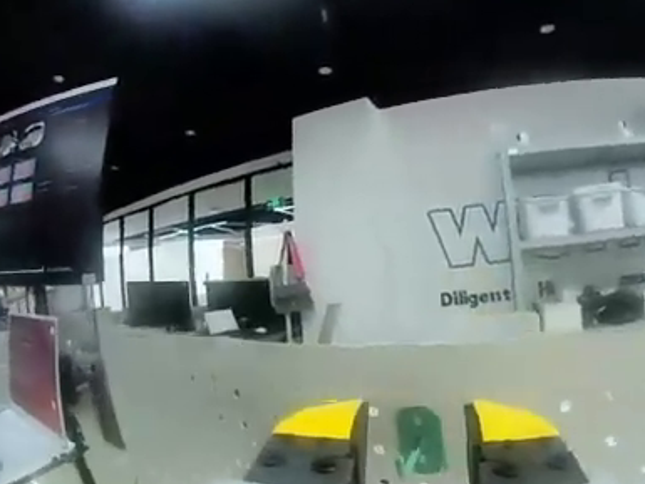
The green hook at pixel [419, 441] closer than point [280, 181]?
Yes.
